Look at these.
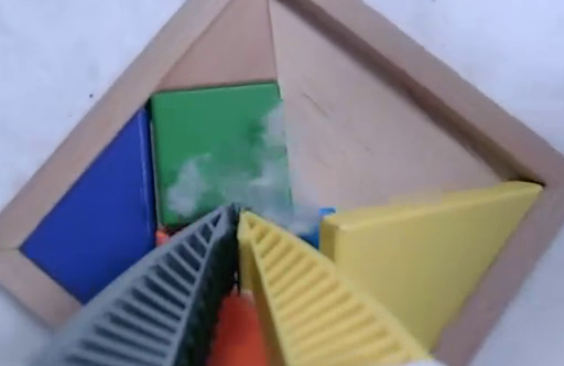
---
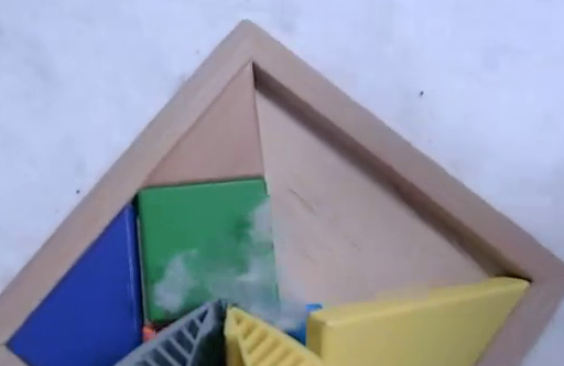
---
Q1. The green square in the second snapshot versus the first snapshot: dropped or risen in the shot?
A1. dropped

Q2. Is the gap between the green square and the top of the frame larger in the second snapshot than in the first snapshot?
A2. yes

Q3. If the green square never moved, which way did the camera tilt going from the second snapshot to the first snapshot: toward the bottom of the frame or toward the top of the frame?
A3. toward the bottom of the frame

